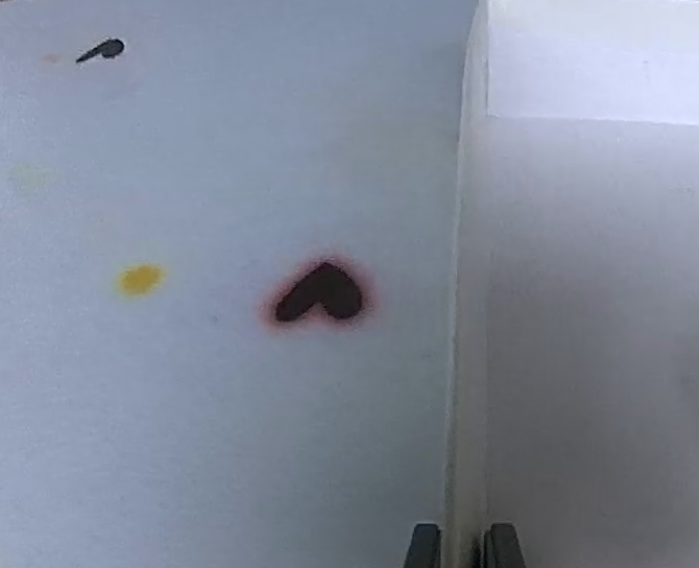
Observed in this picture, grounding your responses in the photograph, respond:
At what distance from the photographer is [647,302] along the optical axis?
0.212 meters

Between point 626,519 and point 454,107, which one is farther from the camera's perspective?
point 454,107

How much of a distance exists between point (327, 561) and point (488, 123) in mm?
178

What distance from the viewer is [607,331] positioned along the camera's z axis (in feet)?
0.677

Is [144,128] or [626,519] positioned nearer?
[626,519]

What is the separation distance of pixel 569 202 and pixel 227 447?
134 mm

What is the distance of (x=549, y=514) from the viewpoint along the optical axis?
169mm

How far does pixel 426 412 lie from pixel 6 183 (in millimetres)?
208

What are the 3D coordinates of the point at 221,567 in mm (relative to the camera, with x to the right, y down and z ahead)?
(-31, 64, 170)

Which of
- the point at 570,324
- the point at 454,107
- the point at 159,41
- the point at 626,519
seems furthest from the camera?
the point at 159,41

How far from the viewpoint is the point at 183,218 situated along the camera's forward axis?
26.4 cm

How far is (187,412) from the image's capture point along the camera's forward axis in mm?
205

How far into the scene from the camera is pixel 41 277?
0.253 meters

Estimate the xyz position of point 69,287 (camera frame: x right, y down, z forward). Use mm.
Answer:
(-93, 0, 247)

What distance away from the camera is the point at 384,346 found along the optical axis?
0.212 metres

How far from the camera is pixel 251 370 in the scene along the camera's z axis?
0.696 feet

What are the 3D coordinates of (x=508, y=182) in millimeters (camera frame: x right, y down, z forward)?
(53, -35, 259)

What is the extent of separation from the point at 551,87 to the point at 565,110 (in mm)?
11

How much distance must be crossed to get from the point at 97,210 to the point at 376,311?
119 mm

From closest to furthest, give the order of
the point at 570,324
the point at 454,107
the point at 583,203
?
the point at 570,324 → the point at 583,203 → the point at 454,107

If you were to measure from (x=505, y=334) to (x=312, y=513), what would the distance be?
0.073 m

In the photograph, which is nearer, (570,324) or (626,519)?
(626,519)

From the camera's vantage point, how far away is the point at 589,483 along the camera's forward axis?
0.173 m
